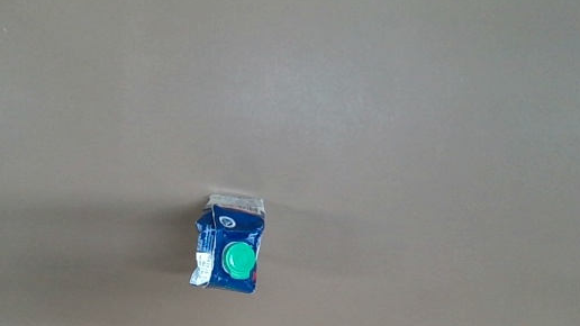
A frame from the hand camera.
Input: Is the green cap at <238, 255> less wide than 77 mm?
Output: yes
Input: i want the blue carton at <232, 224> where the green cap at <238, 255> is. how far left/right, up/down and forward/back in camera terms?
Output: right by 7 mm, then down by 30 mm, then back by 15 mm
